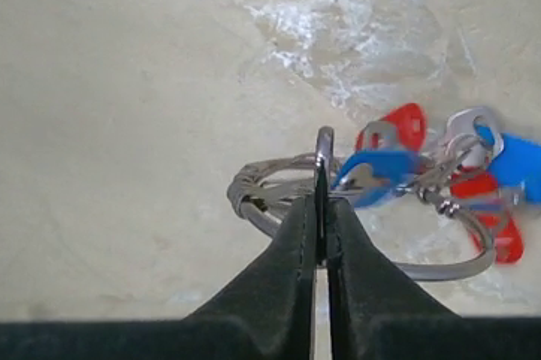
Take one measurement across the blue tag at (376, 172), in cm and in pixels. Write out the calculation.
True size: about 2.4 cm
Edges: (357, 153), (394, 190)
Size in pixels = sqrt((394 - 357)^2 + (190 - 153)^2) = 52 px
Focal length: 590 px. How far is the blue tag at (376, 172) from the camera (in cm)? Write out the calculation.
Depth = focal length * true size / size in pixels = 590 * 2.4 / 52 = 27.2 cm
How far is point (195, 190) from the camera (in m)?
0.289
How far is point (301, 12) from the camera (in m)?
0.257
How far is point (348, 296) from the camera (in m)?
0.083
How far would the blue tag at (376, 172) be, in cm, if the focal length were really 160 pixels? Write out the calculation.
Depth = focal length * true size / size in pixels = 160 * 2.4 / 52 = 7.4 cm
